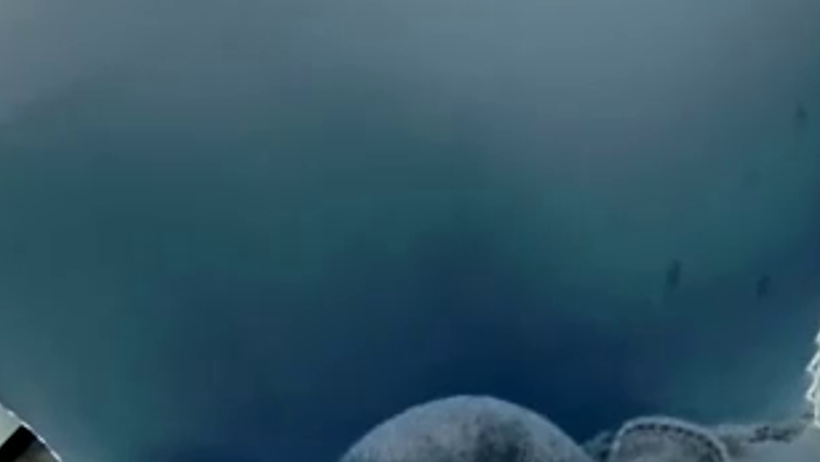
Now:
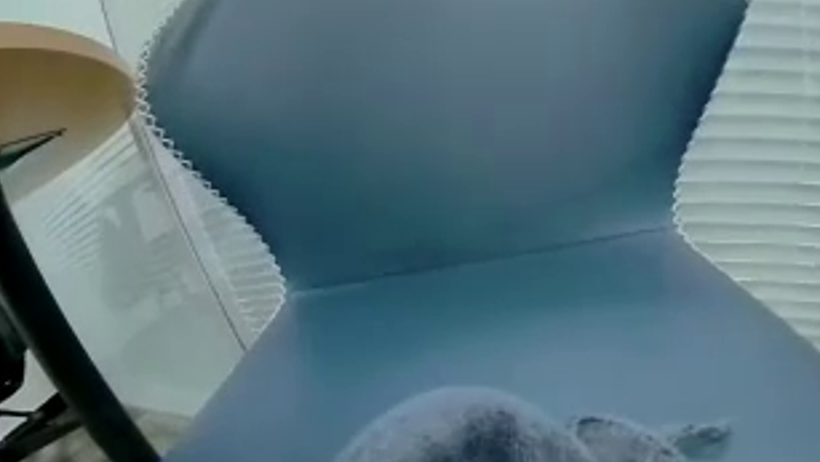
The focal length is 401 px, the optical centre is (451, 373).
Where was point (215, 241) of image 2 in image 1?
hidden
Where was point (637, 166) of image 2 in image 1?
[744, 297]
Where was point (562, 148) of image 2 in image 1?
[527, 257]
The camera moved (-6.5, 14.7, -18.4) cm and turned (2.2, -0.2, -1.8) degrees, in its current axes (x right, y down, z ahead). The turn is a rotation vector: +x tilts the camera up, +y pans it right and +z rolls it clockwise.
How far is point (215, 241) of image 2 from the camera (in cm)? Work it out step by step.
In image 1: hidden, so can't triangulate
Depth ≈ 64.0 cm
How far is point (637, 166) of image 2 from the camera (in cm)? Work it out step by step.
In image 1: (744, 297)
Lens distortion: too large to triangulate
Depth ≈ 27.9 cm
